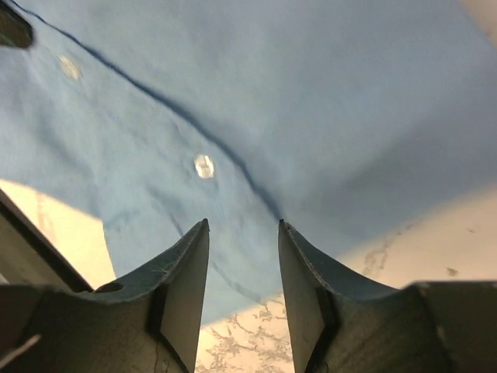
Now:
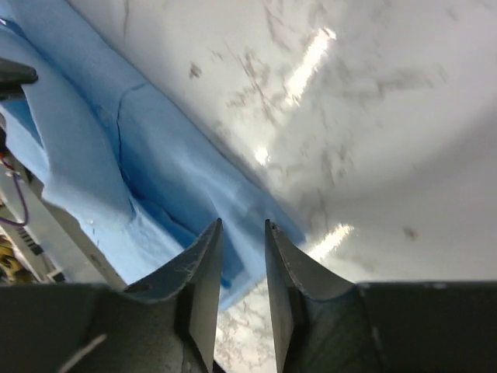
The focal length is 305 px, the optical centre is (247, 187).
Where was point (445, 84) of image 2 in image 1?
out of view
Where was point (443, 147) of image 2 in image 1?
[491, 220]
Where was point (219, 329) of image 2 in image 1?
[210, 355]
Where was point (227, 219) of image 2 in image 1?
hidden
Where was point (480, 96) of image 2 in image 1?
out of view
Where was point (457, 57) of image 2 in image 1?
out of view
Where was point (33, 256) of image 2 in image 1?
out of view
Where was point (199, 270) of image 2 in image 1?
on the gripper
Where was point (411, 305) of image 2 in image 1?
on the gripper
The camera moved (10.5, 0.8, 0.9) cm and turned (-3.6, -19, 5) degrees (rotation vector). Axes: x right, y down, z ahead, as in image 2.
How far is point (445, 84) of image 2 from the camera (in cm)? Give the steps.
In image 1: out of view, so can't triangulate
Depth by eye ≈ 8.6 cm
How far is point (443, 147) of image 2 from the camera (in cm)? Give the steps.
In image 1: (491, 220)
Lens distortion: small
With the camera's turn undone = (491, 220) rotated by (3.6, 19, -5) degrees = (729, 174)
Parallax in x = 729 - 443 = 286 px
Pixels from centre = 729 - 247 = 482 px
Depth = (focal length * move right - pixels from centre * move ahead) / parallax = (305 * 10.5 - 482 * 0.9) / 286 = (3202.5 - 433.8) / 286 = 2768.7 / 286 = 9.7 cm
